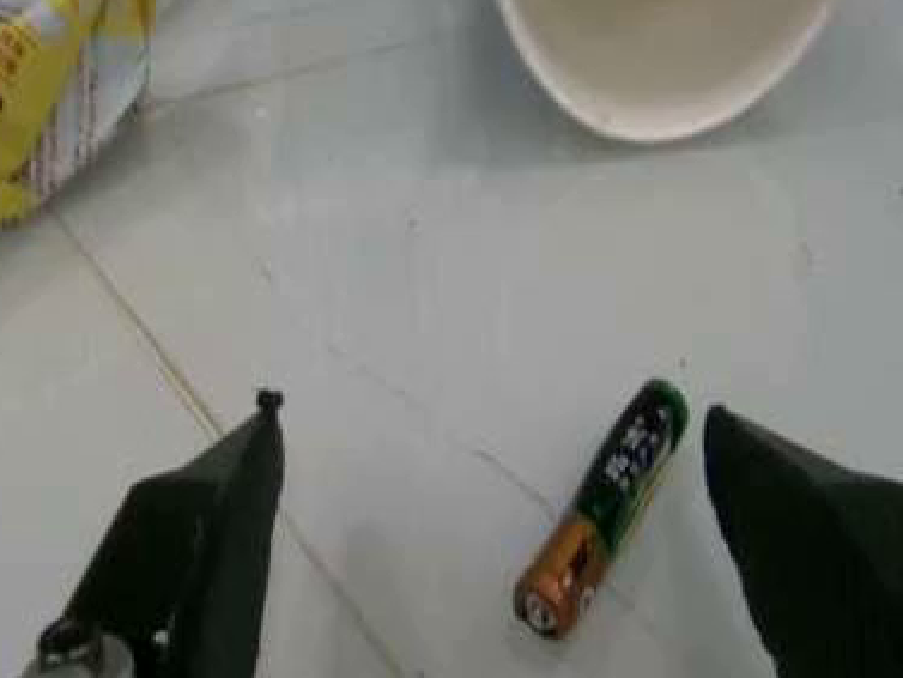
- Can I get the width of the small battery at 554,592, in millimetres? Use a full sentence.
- The real-world width of the small battery at 554,592 is close to 11 millimetres.
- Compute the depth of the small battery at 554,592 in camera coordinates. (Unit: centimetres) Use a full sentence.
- Looking through the camera, the small battery at 554,592 is about 12.6 centimetres away.
